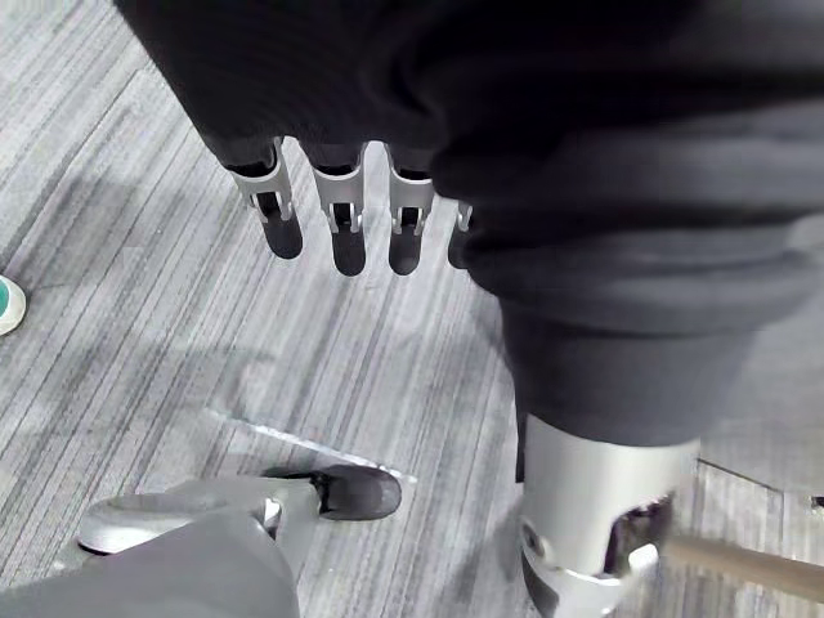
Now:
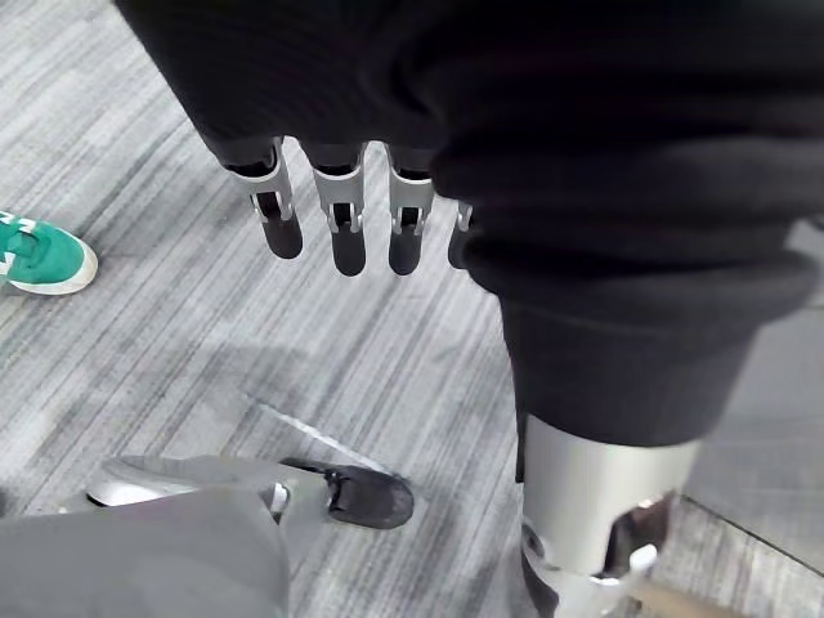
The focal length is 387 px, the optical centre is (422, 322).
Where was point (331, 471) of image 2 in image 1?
[316, 475]
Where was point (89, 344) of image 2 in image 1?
[34, 386]
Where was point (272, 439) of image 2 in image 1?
[251, 453]
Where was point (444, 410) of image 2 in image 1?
[418, 395]
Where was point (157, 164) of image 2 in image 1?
[73, 180]
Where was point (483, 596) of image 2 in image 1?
[476, 560]
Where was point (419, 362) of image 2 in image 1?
[386, 353]
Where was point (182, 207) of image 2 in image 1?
[109, 225]
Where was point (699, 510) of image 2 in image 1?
hidden
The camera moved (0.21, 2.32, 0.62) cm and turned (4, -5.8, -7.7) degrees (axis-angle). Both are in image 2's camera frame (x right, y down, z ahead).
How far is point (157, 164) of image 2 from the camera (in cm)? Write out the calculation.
Same point in image 1: (73, 180)
Lens distortion: small
With the camera's turn undone = (73, 180) rotated by (-4, 5.8, 7.7) degrees = (163, 181)
Disparity in y = 181 - 164 = 17 px
Pixels from centre = 181 - 322 = -141 px
Depth = (focal length * move down - pixels from centre * move ahead) / disparity = (387 * 2.32 - (-141) * 0.62) / 17 = (897.84 - (-87.42)) / 17 = 985.26 / 17 = 58.0 cm
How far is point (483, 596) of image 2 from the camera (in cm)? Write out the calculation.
Same point in image 1: (476, 560)
Lens distortion: small
With the camera's turn undone = (476, 560) rotated by (-4, 5.8, 7.7) degrees = (483, 611)
Disparity in y = 611 - 596 = 15 px
Pixels from centre = 611 - 322 = 289 px
Depth = (focal length * move down - pixels from centre * move ahead) / disparity = (387 * 2.32 - 289 * 0.62) / 15 = (897.84 - 179.18) / 15 = 718.66 / 15 = 47.9 cm
